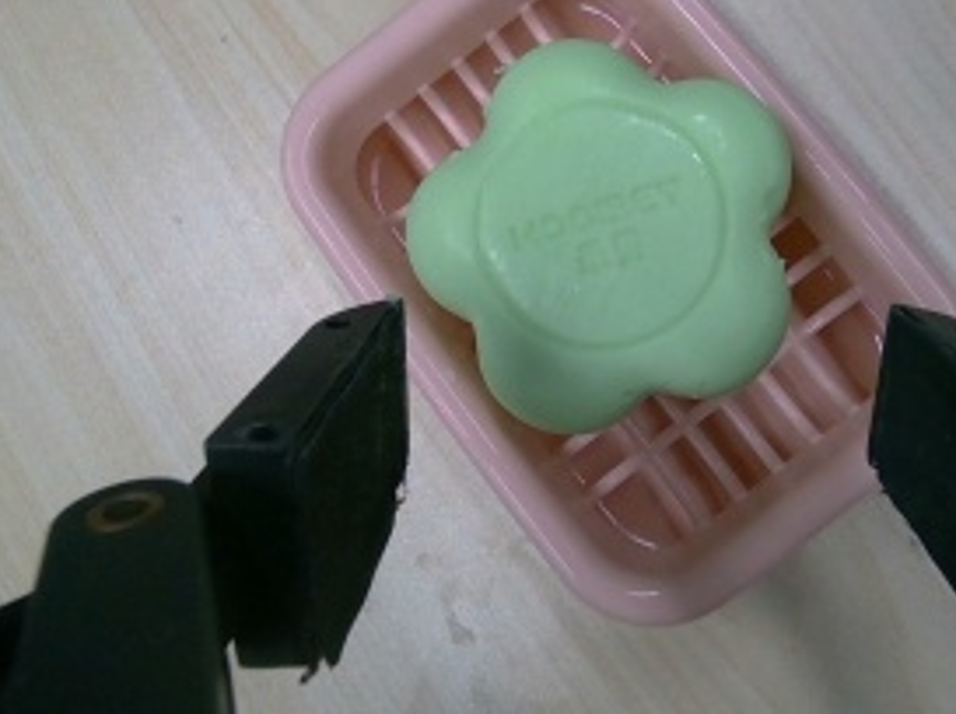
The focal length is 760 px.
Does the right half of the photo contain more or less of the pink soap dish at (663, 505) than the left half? More
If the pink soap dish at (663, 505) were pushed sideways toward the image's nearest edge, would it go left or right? Right
